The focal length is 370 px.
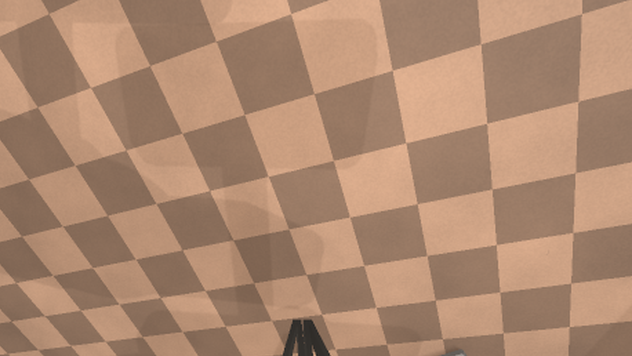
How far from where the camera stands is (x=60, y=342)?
0.182 m

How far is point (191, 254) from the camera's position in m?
0.148

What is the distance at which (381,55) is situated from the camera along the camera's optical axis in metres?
0.110

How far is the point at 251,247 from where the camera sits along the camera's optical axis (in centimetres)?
14.5

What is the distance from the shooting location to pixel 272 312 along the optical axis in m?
0.161

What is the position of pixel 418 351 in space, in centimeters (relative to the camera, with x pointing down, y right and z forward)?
(7.7, 4.4, 16.7)

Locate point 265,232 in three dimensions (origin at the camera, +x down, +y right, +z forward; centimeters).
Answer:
(2.1, -2.0, 14.1)

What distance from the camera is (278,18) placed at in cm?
10.6

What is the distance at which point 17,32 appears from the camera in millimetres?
109

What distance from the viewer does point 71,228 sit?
145 millimetres

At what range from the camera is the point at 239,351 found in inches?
6.91
